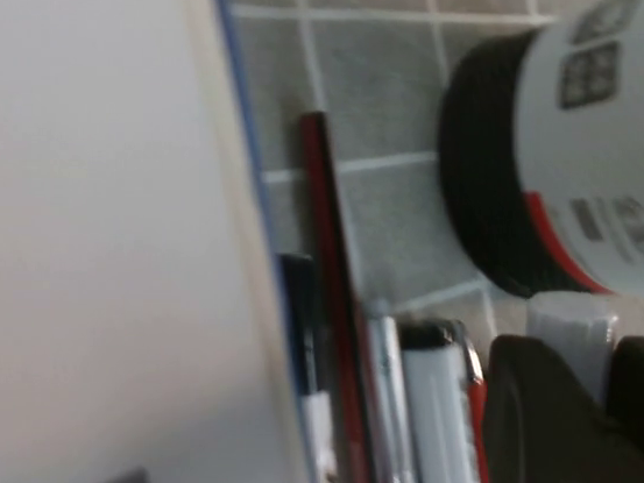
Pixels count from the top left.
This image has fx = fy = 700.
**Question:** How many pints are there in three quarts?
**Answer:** Six pints

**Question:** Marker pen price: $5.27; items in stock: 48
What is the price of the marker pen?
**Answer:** $5.27

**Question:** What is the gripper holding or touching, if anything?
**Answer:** The dark gripper fingers seem to be around a small whitish object with a rounded end.

**Question:** Of the point at (288,200) and the point at (2,331), which is a longer way from the camera?
**Answer:** point at (288,200)

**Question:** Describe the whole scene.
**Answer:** A large pale object with a blue edge fills the left side, and next to it several slim pen-like items in dark red, black, silver and white lie on a grey surface with light grid lines. A rounded black object with a white label and a bit of red is at the upper right. Dark gripper fingers with a whitish item between them are at the lower right.

**Question:** Guess how far the white pen at (571,319) is from the lens. [centimetres] Leave out the unit.
**Answer:** 11.2

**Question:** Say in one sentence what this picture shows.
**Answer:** It is a blurry close-up of several pens or pen-like items lying on a grey tiled surface between a large pale flat object and a black and white rounded object.

